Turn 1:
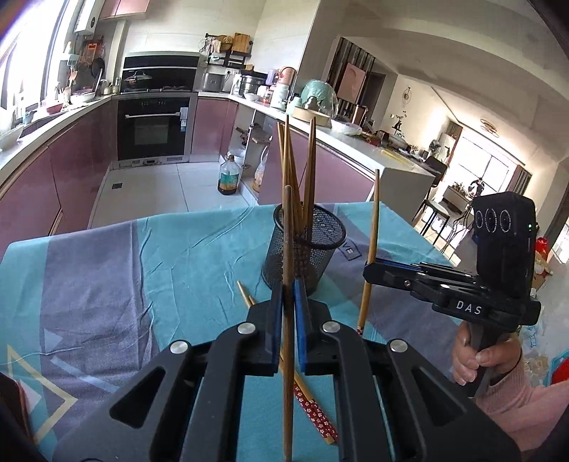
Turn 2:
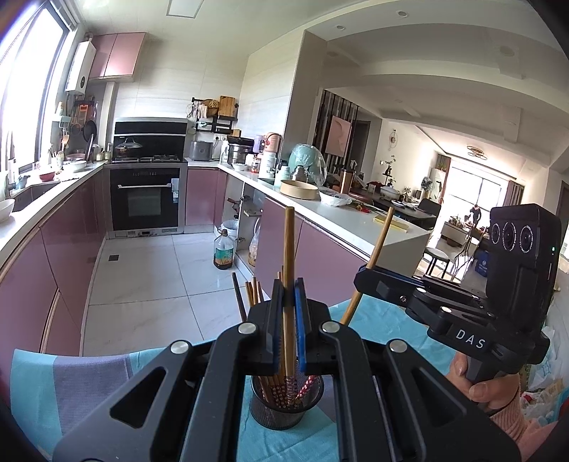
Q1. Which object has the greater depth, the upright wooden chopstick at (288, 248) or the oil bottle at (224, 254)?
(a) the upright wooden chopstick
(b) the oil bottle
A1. b

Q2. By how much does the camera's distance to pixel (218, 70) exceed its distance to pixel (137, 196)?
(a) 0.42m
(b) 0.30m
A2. b

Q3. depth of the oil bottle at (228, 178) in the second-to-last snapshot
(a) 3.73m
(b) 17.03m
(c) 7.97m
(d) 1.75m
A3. d

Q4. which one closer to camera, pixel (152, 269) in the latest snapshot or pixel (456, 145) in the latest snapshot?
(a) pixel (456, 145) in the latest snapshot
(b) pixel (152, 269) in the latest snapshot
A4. b

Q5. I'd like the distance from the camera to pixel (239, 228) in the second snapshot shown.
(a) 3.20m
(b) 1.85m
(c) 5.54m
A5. b

